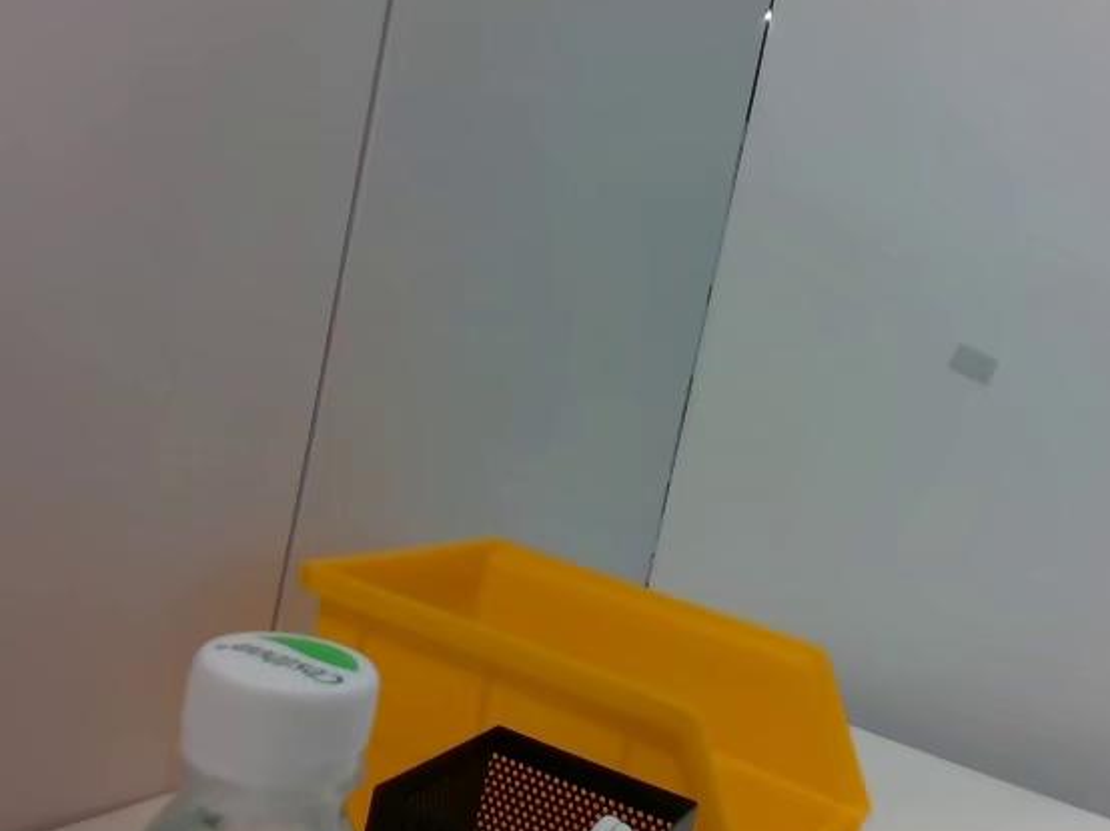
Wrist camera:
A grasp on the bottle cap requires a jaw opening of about 3.1 cm.
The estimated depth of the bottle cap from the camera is 20.3 cm.
